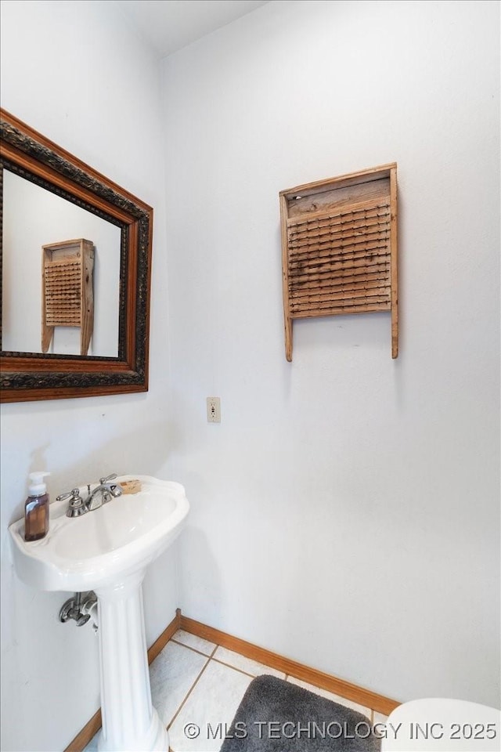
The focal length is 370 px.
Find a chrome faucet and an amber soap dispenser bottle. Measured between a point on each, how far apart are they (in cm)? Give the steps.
Chrome faucet: pixel (91, 497), depth ≈ 100.9 cm
Amber soap dispenser bottle: pixel (36, 507), depth ≈ 87.4 cm
Difference across the image ≈ 7.7 cm
Depth difference = 100.9 − 87.4 = 13.5 cm
Total distance = √(difference across the image² + depth difference²) = √(7.7² + 13.5²) = 15.5 cm
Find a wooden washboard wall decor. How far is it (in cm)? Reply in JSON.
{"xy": [340, 247], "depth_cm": 107.7}
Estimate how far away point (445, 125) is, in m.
0.990
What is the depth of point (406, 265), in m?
1.041
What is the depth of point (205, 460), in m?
1.364
